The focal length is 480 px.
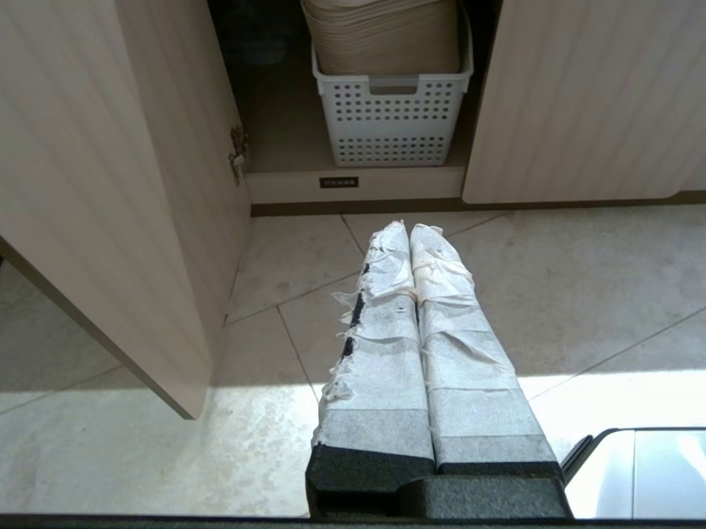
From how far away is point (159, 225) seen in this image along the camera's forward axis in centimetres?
56.9

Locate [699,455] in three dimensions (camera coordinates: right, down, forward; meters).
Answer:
(0.330, 0.183, 0.438)

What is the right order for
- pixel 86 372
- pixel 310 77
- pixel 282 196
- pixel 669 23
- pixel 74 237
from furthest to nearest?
1. pixel 310 77
2. pixel 282 196
3. pixel 86 372
4. pixel 669 23
5. pixel 74 237

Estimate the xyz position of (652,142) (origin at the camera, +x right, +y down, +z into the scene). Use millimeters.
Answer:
(503, -204, 783)

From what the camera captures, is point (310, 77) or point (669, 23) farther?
point (310, 77)

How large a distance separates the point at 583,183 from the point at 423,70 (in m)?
0.357

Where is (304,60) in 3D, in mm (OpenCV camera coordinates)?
(-115, -485, 1145)

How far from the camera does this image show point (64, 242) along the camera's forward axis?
40.9 centimetres

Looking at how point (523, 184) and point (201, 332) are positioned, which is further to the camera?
point (523, 184)

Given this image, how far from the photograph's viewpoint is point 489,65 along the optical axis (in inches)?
26.33

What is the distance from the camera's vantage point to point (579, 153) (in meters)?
0.802

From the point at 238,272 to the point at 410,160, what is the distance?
0.387 m

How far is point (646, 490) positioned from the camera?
1.430 ft

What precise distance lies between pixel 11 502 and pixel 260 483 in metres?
0.354

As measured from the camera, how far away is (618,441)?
461 millimetres

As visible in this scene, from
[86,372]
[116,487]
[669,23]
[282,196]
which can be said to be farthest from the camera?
[282,196]

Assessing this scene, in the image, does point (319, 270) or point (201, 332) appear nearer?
point (201, 332)

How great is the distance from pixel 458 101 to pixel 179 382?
612 mm

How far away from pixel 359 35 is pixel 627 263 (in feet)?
2.038

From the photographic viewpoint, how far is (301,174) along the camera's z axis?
0.873 metres

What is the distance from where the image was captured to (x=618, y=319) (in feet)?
2.625

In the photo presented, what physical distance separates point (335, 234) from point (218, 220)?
10.18 inches

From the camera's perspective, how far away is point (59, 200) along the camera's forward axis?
1.315 feet
